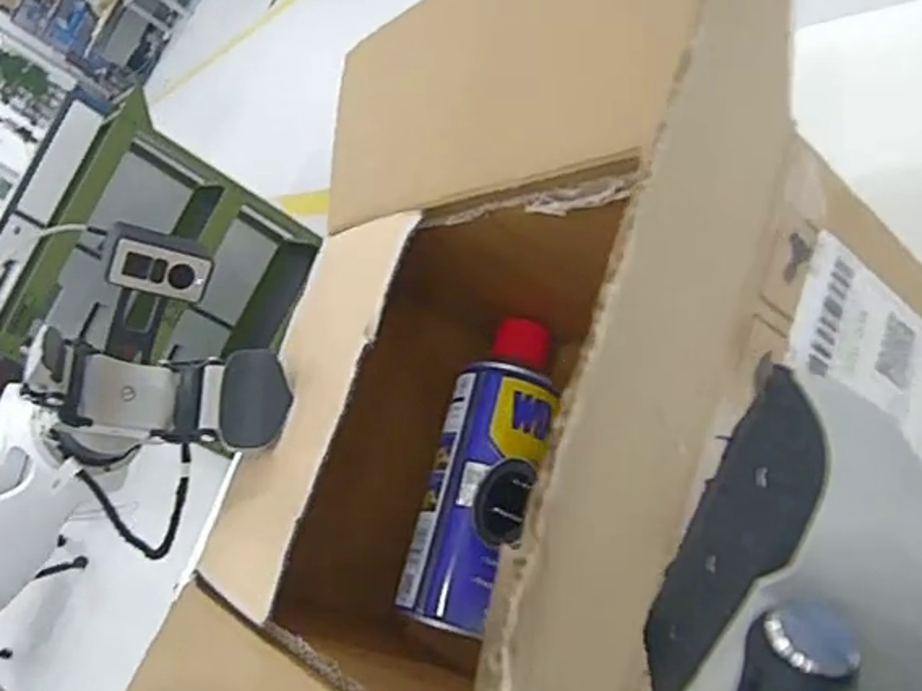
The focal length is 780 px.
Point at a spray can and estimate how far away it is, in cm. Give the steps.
Location: (502, 411)
Endpoints: (437, 628), (531, 319)
Size in the image = √((531 − 437)² + (628 − 319)²) = 323 px
True size ≈ 18.6 cm
Distance = focal length × true size / size in the image = 780 × 18.6 / 323 = 44.9 cm
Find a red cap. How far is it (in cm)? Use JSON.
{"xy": [523, 339], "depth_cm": 45.9}
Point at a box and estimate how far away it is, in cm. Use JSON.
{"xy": [567, 143], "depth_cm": 31.5}
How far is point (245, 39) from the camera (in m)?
4.512
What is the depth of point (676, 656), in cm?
8.6
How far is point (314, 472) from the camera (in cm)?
39.5
